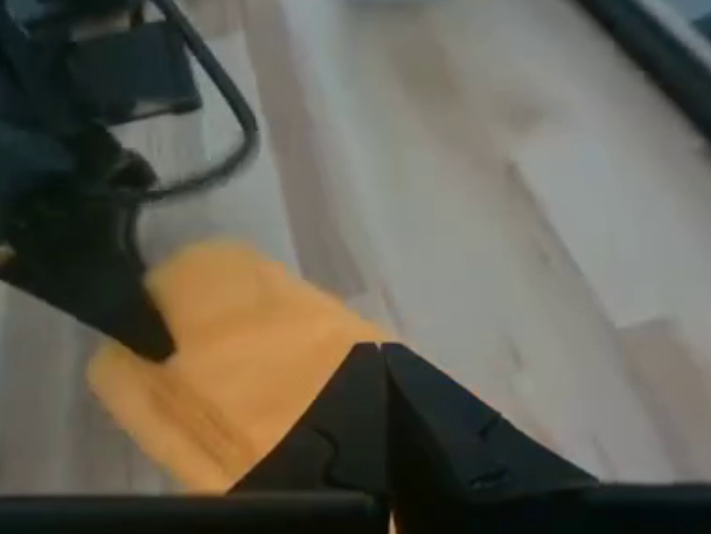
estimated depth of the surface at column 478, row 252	12 inches.
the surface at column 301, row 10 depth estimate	19 inches.
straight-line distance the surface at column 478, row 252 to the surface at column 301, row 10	11 inches.
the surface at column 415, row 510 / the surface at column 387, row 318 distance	9 inches.
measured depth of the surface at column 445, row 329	11 inches.
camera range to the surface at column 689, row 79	13 inches.
